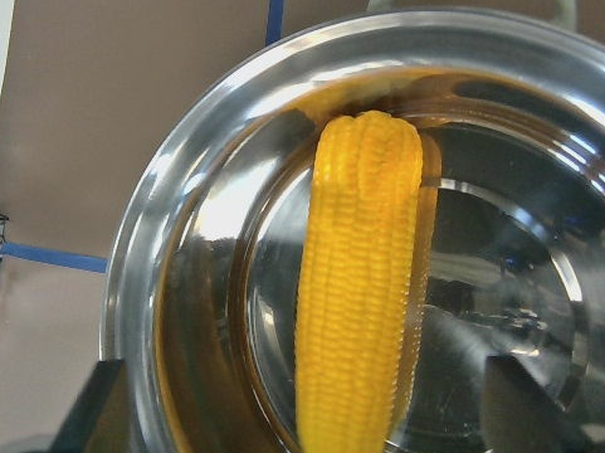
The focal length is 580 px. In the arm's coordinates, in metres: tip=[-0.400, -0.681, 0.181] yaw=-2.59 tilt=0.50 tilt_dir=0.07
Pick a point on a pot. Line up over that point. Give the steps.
Pot: at (560, 198)
Going straight down, the gripper lands at: (378, 324)
Offset right in the image: about 0.071 m
Offset up in the image: about 0.051 m
Image right, in the arm's axes = (cos(yaw), sin(yaw)) = (cos(-2.59), sin(-2.59)) = (-0.852, -0.524)
Image up, in the arm's axes = (-sin(yaw), cos(yaw)) = (0.524, -0.852)
Move = offset right * image right + offset up * image up = 0.071 * (-0.852, -0.524) + 0.051 * (0.524, -0.852) = (-0.034, -0.081) m
New position = tip + move = (-0.400, -0.681) + (-0.034, -0.081) = (-0.434, -0.762) m
Length of the move = sqrt((-0.034)^2 + (-0.081)^2) = 0.088 m
Lined up to begin with (within 0.02 m)? 0.088 >= 0.02, so no
